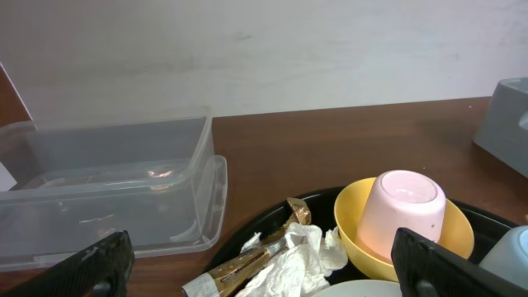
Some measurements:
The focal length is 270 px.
Input: Relative to the black tray seen at (490, 226), is the white napkin seen at (292, 275) on the left or the right in the image?
Output: left
Input: The bowl seen at (457, 238) doesn't move. Which way, right or left, does the white napkin seen at (292, 275) need to travel in the image to reach it?
Output: right
Input: To drag the black tray seen at (490, 226) across to the white napkin seen at (292, 275), does it go up or down in the image?
Output: down
